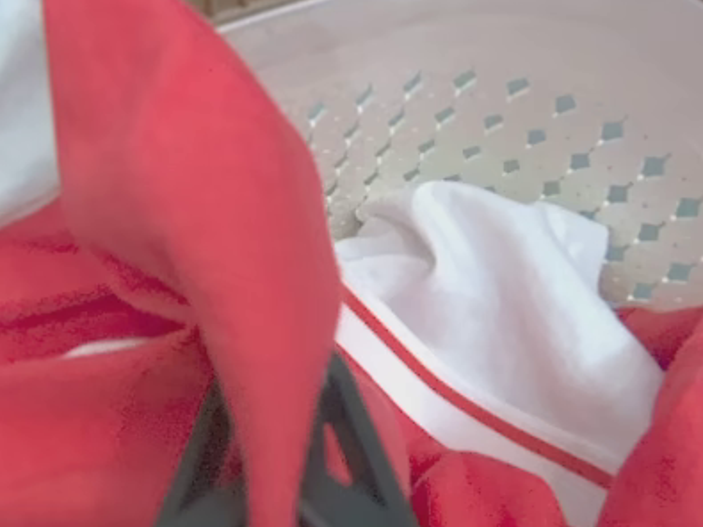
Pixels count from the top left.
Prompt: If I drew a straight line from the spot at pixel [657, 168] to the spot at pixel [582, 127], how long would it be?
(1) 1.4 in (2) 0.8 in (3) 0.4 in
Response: (2) 0.8 in

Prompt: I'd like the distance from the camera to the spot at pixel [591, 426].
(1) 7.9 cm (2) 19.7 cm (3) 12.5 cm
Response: (2) 19.7 cm

